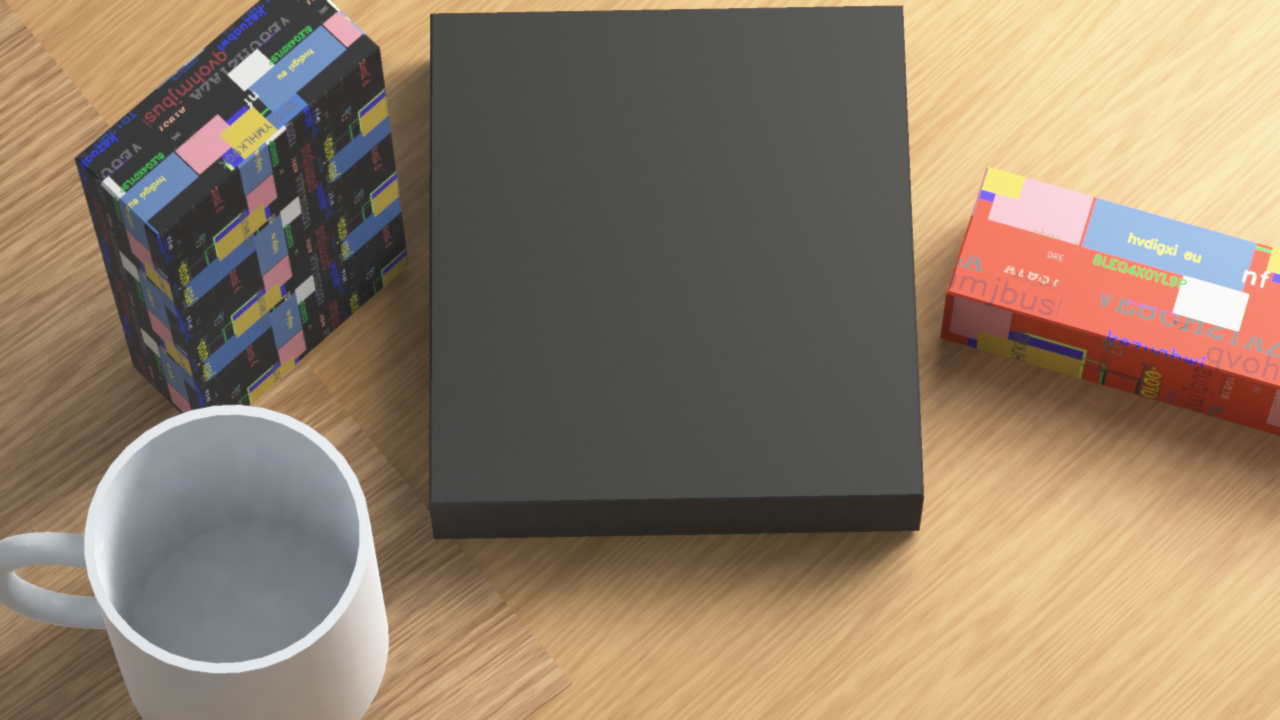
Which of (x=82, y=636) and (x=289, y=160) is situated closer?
(x=289, y=160)

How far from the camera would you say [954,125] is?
150.2 centimetres

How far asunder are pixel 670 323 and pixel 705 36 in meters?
0.10

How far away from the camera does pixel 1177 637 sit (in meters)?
1.43

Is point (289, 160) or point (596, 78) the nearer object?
point (289, 160)

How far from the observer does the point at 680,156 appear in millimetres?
1462

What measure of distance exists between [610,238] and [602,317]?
0.090ft

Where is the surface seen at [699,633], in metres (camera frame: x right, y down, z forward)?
(0.019, 0.086, 1.434)

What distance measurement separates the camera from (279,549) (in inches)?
56.72

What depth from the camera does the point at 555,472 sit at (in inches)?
55.94

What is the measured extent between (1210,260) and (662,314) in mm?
174

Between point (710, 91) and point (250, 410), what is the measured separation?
204 mm

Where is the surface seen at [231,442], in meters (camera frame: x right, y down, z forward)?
(-0.123, 0.025, 1.381)

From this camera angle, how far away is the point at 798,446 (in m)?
1.42

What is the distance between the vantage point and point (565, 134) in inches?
57.70

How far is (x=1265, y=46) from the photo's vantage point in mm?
1512

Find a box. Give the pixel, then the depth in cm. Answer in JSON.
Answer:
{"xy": [248, 203], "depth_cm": 134.5}
